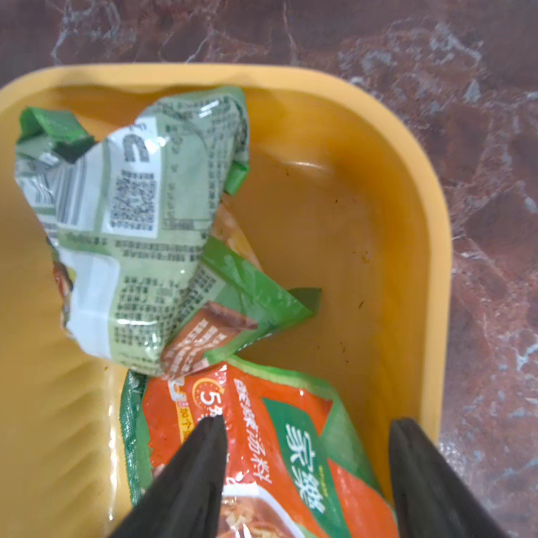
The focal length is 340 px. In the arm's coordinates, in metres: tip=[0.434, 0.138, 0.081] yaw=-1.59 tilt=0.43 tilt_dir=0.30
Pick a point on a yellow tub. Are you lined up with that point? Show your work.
Yellow tub: pixel (341, 213)
Where the gripper would land: (314, 396)
Error right in the image ~ 0.006 m
Error up in the image ~ 0.057 m
Image right, in the arm's axes = (cos(yaw), sin(yaw)) = (cos(-1.59), sin(-1.59)) = (-0.019, -1.000)
Image up, in the arm's axes = (-sin(yaw), cos(yaw)) = (1.000, -0.019)
Move = error right * image right + error up * image up = 0.006 * (-0.019, -1.000) + 0.057 * (1.000, -0.019) = (0.057, -0.007) m
Goal = tip + move = (0.434, 0.138) + (0.057, -0.007) = (0.491, 0.131) m
Distance to move = sqrt(0.057**2 + (-0.007)**2) = 0.057 m
Lined up (within 0.02 m)? 0.057 >= 0.02, so no
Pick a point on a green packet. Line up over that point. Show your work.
Green packet: pixel (168, 304)
Where the gripper would land: (314, 396)
Error right in the image ~ -0.036 m
Error up in the image ~ 0.034 m
Image right, in the arm's axes = (cos(yaw), sin(yaw)) = (cos(-1.59), sin(-1.59)) = (-0.019, -1.000)
Image up, in the arm's axes = (-sin(yaw), cos(yaw)) = (1.000, -0.019)
Move = error right * image right + error up * image up = -0.036 * (-0.019, -1.000) + 0.034 * (1.000, -0.019) = (0.035, 0.035) m
Goal = tip + move = (0.434, 0.138) + (0.035, 0.035) = (0.469, 0.173) m
Distance to move = sqrt(0.035**2 + 0.035**2) = 0.049 m
Lined up to begin with (within 0.02 m)? 0.049 >= 0.02, so no
